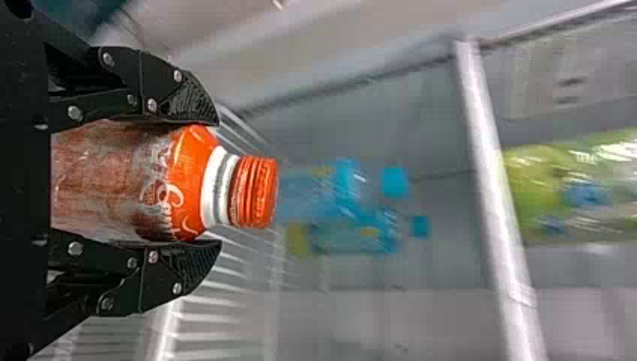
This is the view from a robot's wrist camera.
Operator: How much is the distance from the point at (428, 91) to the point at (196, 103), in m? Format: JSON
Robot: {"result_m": 0.289}
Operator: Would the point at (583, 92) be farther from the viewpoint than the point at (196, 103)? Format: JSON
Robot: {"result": true}
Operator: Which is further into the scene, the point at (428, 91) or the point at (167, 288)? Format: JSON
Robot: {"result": "point at (428, 91)"}
